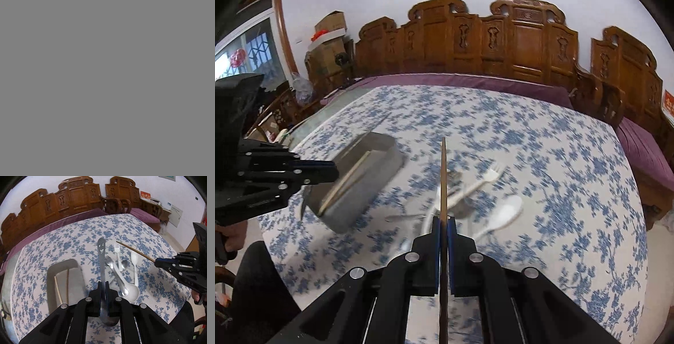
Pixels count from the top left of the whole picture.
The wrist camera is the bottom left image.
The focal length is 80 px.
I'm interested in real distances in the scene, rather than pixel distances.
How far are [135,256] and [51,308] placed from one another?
373mm

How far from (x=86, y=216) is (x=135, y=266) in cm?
88.8

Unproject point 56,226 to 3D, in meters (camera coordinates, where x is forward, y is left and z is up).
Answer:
(0.774, 0.566, 0.453)

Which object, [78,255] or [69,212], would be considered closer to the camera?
[78,255]

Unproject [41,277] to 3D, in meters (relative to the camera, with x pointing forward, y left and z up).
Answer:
(0.274, 0.278, -0.061)

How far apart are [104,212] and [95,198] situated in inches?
14.39

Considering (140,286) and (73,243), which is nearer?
(140,286)

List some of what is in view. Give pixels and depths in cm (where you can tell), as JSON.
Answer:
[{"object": "white plastic fork", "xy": [117, 250], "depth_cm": 34.8}, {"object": "steel fork", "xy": [110, 262], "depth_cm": 30.9}, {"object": "smiley-face handle", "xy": [101, 252]}, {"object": "blue-flowered cloth", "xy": [77, 238], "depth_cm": 41.3}, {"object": "grey tray", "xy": [51, 269], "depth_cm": 25.2}]

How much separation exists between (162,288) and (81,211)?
128.5 cm

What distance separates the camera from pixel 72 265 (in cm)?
28.6

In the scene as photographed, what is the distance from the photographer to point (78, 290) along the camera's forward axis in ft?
0.82

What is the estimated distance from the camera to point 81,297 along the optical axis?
23.5cm

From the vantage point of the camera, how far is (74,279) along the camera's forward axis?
0.27m

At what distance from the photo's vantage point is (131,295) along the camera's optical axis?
0.23 metres

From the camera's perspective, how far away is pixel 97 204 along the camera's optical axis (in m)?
0.99

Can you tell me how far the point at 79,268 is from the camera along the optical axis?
29.6 cm

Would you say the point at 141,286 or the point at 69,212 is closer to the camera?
the point at 141,286

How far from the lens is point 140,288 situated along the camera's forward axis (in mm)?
246
